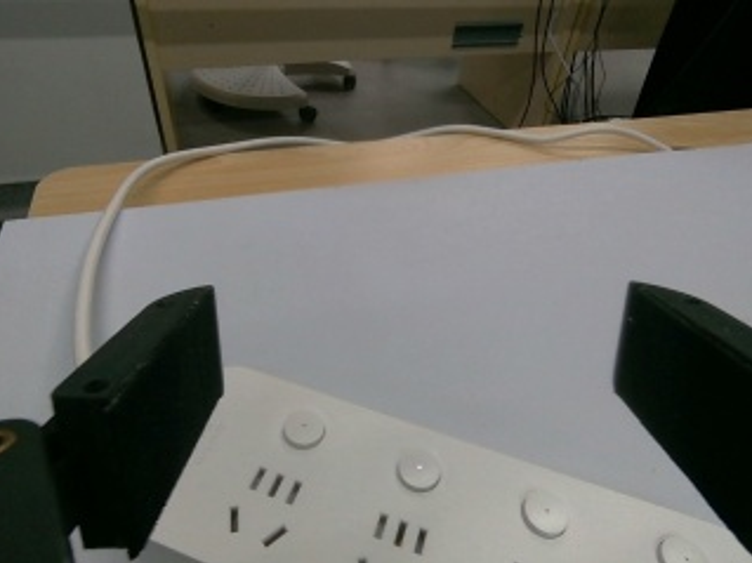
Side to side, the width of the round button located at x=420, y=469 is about 0.013 metres.
